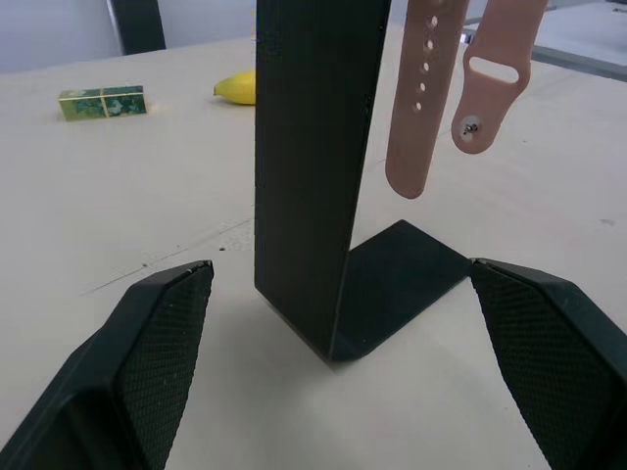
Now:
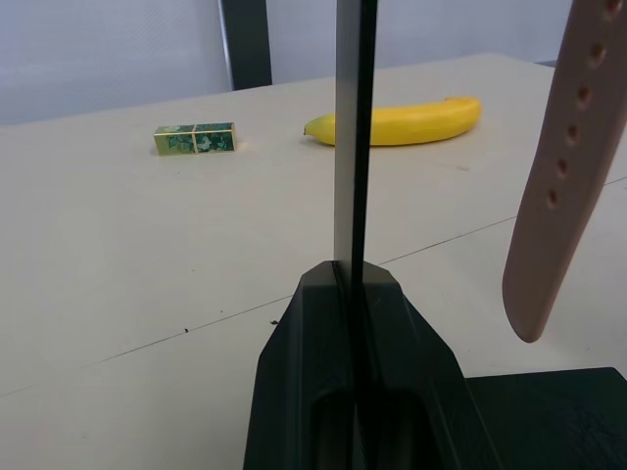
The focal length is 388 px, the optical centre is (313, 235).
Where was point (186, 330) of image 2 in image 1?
[145, 265]
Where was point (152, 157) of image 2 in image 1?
[58, 122]
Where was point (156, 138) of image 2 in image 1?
[61, 103]
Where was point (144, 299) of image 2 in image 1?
[95, 246]
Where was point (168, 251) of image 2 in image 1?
[107, 205]
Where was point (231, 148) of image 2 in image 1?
[144, 110]
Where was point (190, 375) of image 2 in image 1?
hidden
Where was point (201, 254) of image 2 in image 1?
[140, 204]
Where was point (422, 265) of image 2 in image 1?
hidden
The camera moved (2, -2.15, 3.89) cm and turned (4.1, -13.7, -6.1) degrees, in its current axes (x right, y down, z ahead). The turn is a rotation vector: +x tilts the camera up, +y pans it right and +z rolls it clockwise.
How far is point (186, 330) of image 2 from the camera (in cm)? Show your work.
Same point in image 1: (145, 265)
Lens distortion: small
Without the rotation = (145, 265) rotated by (-4.1, 13.7, 6.1) degrees = (242, 278)
Shift in x = 242 - 186 = 56 px
Pixels from centre = 242 - 313 = -71 px
Depth = (focal length * move right - pixels from centre * move ahead) / shift = (388 * 2 - (-71) * 3.89) / 56 = (776 - (-276.19)) / 56 = 1052.19 / 56 = 18.8 cm
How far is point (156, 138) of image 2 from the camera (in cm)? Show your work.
Same point in image 1: (61, 103)
Lens distortion: small
Without the rotation = (61, 103) rotated by (-4.1, 13.7, 6.1) degrees = (192, 128)
Shift in x = 192 - 156 = 36 px
Pixels from centre = 192 - 313 = -121 px
Depth = (focal length * move right - pixels from centre * move ahead) / shift = (388 * 2 - (-121) * 3.89) / 36 = (776 - (-470.69)) / 36 = 1246.69 / 36 = 34.6 cm
